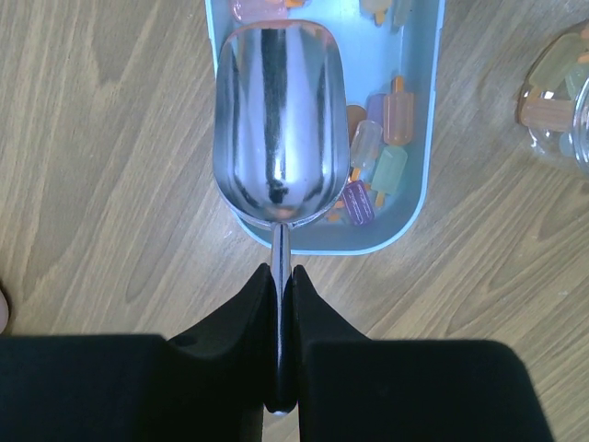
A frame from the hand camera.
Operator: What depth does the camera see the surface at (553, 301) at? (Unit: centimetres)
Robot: Depth: 24.1 centimetres.
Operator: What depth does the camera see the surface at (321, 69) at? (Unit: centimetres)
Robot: Depth: 11.5 centimetres.
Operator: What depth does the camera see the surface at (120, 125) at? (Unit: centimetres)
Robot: Depth: 22.5 centimetres.
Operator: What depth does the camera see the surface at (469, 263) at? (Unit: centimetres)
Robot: Depth: 23.6 centimetres.
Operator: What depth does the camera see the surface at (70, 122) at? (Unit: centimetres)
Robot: Depth: 22.7 centimetres.
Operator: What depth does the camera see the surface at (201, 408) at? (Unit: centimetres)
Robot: Depth: 3.9 centimetres.
